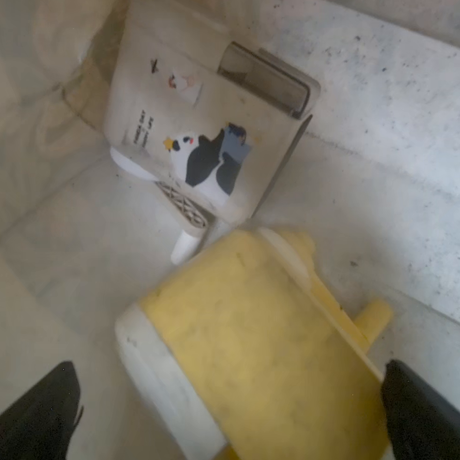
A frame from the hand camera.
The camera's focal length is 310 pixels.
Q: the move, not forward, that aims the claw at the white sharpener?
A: Left: 11 millimeters; up: 60 millimeters
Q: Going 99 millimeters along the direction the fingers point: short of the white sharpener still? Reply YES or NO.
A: NO
